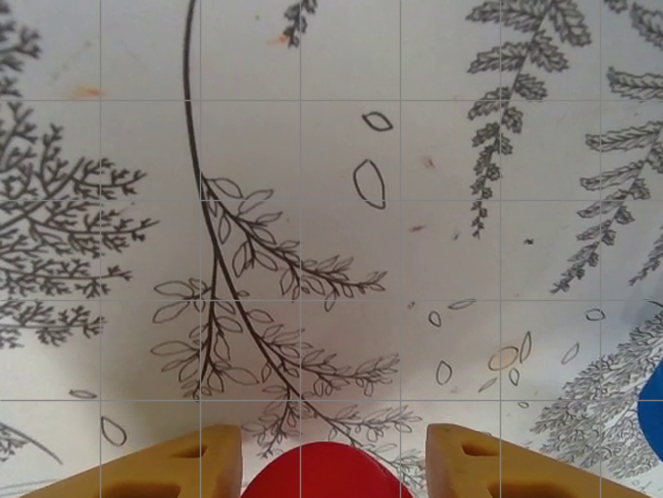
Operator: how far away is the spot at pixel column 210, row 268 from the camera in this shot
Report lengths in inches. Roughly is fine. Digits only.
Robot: 3
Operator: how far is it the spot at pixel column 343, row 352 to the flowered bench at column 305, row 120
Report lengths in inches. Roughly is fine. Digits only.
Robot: 2
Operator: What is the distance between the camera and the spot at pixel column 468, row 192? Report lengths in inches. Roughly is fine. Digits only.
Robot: 3
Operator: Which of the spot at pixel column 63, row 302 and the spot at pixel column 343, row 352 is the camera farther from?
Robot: spot at pixel column 343, row 352
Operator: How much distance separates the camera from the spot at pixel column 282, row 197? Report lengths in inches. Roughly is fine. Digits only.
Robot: 3
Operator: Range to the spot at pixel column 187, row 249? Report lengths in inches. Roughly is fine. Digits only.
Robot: 3
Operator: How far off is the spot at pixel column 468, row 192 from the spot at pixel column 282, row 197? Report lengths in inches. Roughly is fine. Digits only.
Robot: 1
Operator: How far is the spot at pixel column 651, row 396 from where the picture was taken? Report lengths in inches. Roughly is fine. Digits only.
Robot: 4
